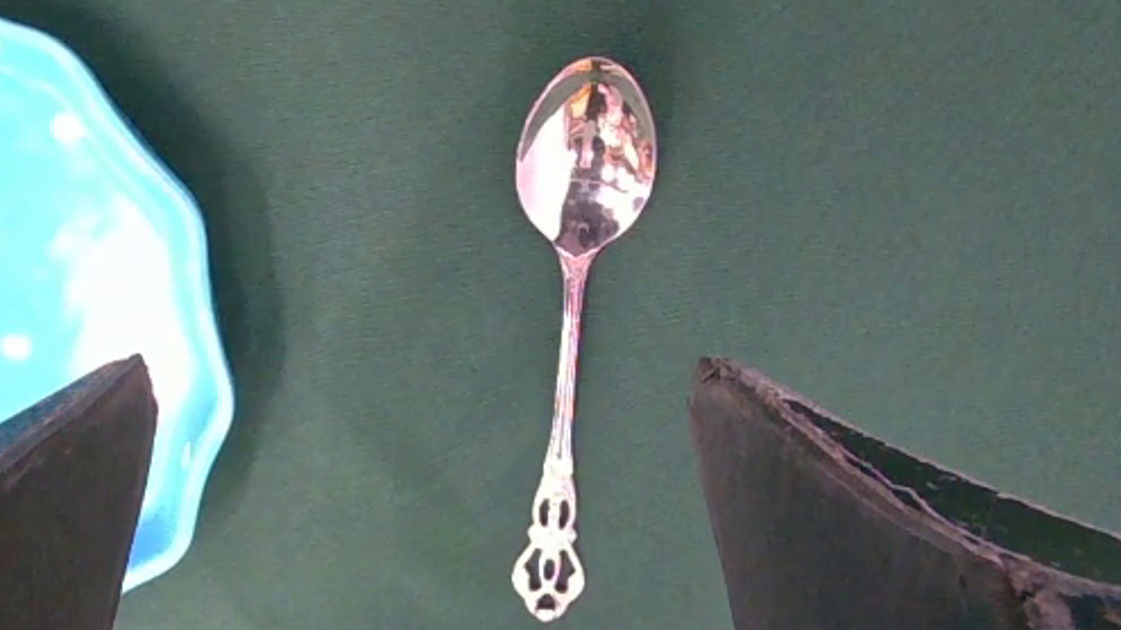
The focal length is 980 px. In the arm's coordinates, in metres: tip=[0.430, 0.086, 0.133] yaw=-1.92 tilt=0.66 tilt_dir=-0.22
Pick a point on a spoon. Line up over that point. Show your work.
Spoon: at (585, 152)
Going straight down, the gripper lands at: (468, 231)
Gap right in the image ~ 0.029 m
Gap up in the image ~ 0.023 m
Image right, in the arm's axes = (cos(yaw), sin(yaw)) = (cos(-1.92), sin(-1.92)) = (-0.342, -0.940)
Image up, in the arm's axes = (-sin(yaw), cos(yaw)) = (0.940, -0.342)
Move = gap right * image right + gap up * image up = 0.029 * (-0.342, -0.940) + 0.023 * (0.940, -0.342) = (0.012, -0.035) m
New position = tip + move = (0.430, 0.086) + (0.012, -0.035) = (0.442, 0.051) m
Length of the move = sqrt(0.012**2 + (-0.035)**2) = 0.037 m
Lined up before the move (within 0.02 m)? 0.037 >= 0.02, so no
